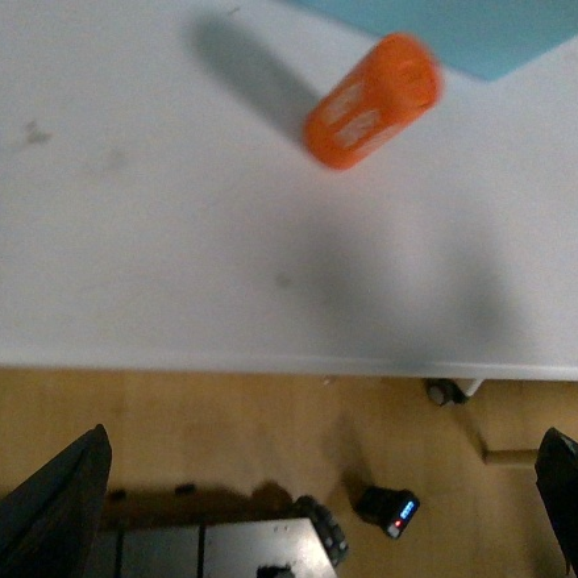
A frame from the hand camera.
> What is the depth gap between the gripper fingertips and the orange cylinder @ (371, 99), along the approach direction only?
around 22.1 cm
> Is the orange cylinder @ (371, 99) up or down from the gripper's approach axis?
up
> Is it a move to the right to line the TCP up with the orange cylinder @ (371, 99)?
yes
